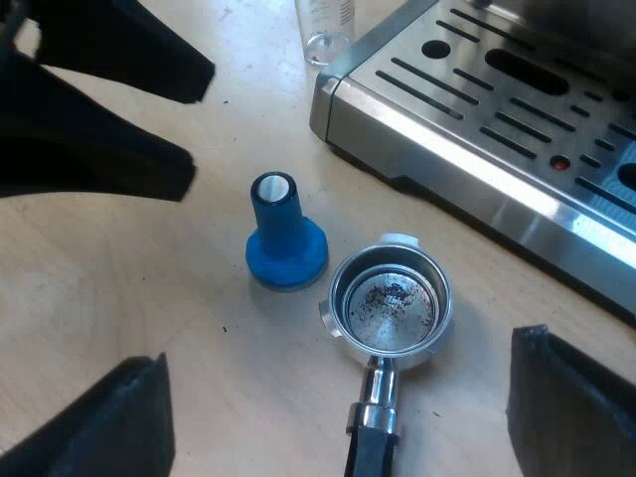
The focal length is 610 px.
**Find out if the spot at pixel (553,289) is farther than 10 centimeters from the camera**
Yes

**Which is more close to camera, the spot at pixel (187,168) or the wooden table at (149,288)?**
The spot at pixel (187,168)

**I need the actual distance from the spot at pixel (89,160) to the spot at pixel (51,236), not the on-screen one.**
About 21.2 centimeters

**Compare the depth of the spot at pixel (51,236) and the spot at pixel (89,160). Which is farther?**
The spot at pixel (51,236)

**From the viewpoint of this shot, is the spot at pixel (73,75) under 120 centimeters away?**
Yes

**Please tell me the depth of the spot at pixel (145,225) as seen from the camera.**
About 40.8 centimeters

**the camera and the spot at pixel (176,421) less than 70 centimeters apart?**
Yes

